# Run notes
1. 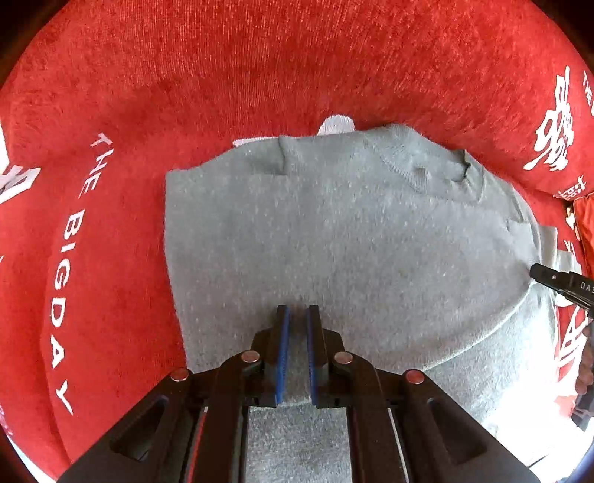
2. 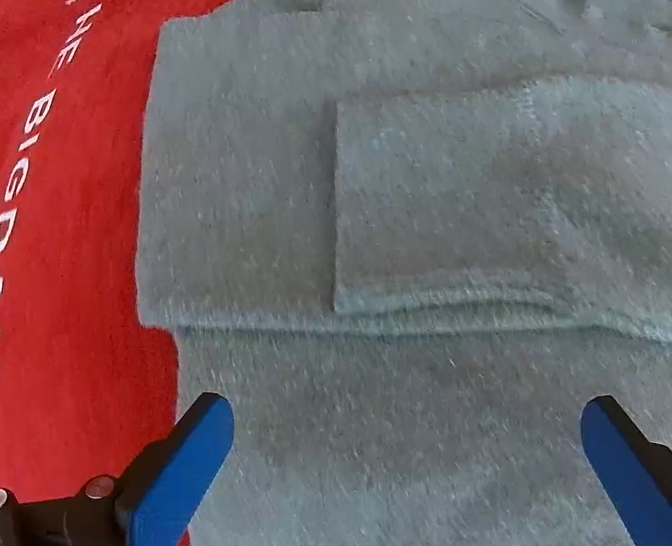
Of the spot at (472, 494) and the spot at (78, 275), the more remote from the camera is the spot at (78, 275).
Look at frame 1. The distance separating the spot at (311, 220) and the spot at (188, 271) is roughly eight centimetres.
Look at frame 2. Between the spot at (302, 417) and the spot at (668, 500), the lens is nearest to the spot at (668, 500).
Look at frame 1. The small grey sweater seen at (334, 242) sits fourteen centimetres from the camera.
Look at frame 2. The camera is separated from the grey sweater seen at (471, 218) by fourteen centimetres.
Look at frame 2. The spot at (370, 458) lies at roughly thirteen centimetres from the camera.
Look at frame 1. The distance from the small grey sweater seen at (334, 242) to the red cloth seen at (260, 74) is thirteen centimetres.
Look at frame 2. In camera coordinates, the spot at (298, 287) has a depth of fourteen centimetres.
